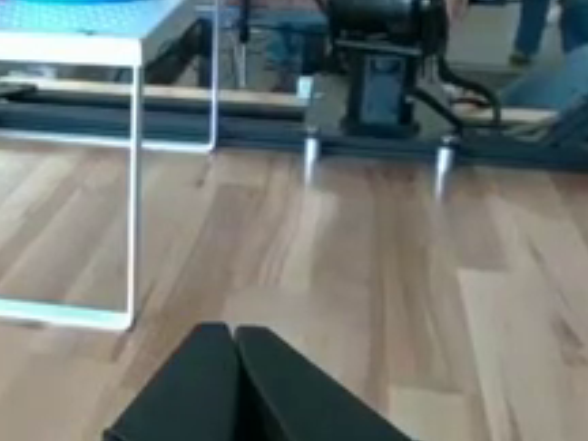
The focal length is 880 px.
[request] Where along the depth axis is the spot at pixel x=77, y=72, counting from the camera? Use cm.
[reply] 91.3
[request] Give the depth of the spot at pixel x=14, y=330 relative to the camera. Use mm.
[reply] 465
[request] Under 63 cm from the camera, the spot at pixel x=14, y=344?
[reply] Yes.
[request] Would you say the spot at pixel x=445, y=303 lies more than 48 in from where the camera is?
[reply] No.
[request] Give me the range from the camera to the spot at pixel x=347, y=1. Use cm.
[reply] 71.7
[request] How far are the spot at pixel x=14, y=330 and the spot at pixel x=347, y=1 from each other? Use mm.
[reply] 395
